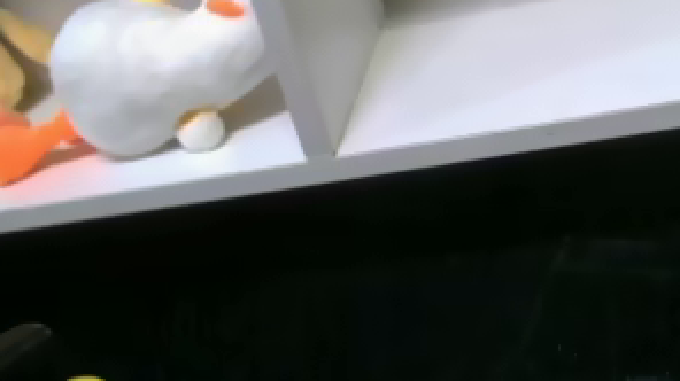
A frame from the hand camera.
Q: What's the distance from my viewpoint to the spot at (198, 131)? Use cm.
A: 36.2 centimetres
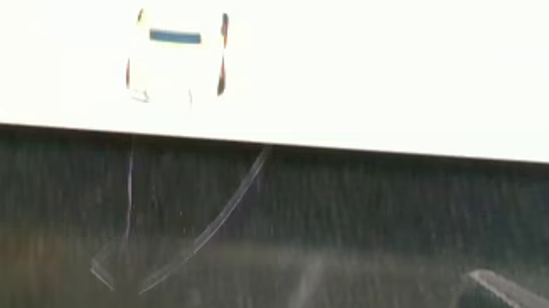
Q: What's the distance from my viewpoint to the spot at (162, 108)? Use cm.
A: 34.3 centimetres
